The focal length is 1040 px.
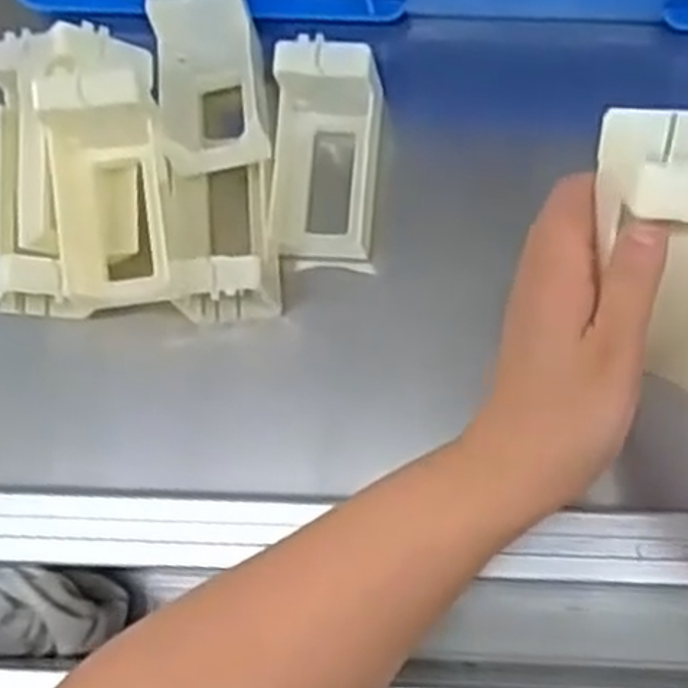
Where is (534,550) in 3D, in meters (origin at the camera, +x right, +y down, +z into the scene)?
(0.078, 0.084, 0.411)

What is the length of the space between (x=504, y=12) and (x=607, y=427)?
357 mm

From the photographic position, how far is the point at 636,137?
0.359 metres

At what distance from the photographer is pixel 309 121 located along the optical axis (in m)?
0.596

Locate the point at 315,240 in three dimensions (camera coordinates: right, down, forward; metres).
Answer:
(-0.014, -0.056, 0.591)

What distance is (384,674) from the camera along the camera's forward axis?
361mm

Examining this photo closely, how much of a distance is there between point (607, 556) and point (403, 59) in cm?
34.2

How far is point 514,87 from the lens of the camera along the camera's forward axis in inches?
24.67

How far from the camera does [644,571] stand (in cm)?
40.8

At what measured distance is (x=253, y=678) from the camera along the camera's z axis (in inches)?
13.19

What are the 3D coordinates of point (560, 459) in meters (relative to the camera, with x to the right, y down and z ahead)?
(0.074, 0.040, 0.347)

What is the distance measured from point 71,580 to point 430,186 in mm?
310

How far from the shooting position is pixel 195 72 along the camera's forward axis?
0.604 metres

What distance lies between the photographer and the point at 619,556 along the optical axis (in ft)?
1.341

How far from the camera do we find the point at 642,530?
409 mm
